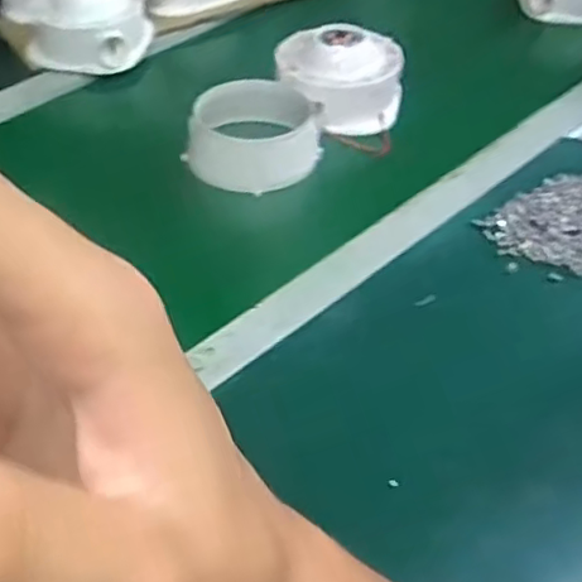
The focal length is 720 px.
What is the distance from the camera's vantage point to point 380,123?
0.781 meters

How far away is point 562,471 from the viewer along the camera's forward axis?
529 millimetres

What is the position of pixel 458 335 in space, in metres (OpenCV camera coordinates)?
(0.126, 0.038, 0.584)

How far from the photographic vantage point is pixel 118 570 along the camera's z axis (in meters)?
0.097

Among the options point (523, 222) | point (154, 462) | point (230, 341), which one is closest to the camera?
point (154, 462)

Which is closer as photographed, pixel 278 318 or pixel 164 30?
pixel 278 318

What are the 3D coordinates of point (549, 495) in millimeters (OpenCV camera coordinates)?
(176, 145, 520)

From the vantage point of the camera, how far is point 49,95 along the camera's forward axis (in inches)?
32.15

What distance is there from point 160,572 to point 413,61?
0.811 meters

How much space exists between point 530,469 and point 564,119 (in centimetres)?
39.5

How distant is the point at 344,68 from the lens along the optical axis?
76.3 cm

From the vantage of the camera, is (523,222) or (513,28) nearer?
(523,222)

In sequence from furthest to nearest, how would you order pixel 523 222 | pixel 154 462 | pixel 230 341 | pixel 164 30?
1. pixel 164 30
2. pixel 523 222
3. pixel 230 341
4. pixel 154 462

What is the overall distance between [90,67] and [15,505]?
81.3 cm

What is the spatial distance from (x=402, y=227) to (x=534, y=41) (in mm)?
405

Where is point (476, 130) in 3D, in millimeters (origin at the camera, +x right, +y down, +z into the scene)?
(179, -156, 786)

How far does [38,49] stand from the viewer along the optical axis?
0.835 meters

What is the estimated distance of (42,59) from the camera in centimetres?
83.5

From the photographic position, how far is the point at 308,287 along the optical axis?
600 mm

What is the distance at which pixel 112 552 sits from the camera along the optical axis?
97mm

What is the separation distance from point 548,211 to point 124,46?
0.488 meters

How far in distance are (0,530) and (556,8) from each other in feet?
3.313

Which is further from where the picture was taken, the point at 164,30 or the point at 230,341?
the point at 164,30
